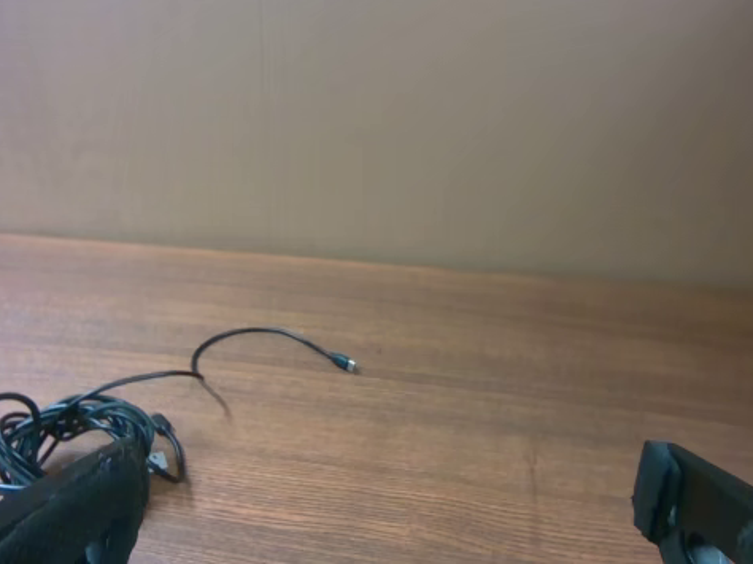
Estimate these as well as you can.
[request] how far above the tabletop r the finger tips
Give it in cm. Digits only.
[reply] 18.6
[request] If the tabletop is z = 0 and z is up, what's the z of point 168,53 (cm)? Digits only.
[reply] 22.6
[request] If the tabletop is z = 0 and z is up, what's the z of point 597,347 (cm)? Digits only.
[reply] 0.0
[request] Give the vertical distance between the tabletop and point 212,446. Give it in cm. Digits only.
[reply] 0.0
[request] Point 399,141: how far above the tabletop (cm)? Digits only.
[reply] 14.5
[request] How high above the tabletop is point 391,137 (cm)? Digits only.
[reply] 14.9
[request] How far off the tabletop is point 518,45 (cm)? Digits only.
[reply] 25.0
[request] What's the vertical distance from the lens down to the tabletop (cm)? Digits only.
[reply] 25.9
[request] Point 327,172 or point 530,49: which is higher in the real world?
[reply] point 530,49
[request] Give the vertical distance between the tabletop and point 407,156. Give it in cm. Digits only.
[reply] 12.7
